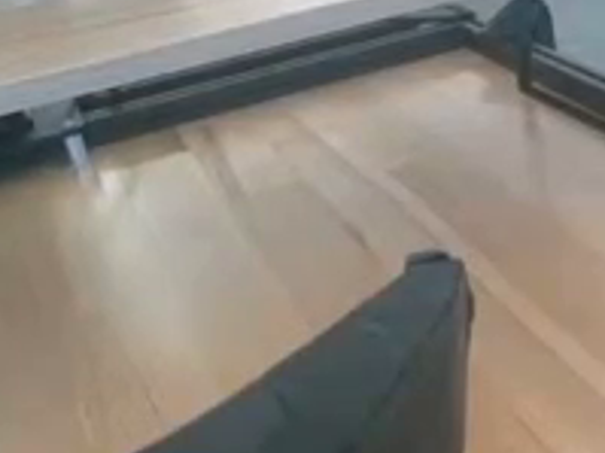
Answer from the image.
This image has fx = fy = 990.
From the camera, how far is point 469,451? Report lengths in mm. 383
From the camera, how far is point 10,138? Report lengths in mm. 775
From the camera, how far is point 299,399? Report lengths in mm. 75
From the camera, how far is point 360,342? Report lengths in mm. 85
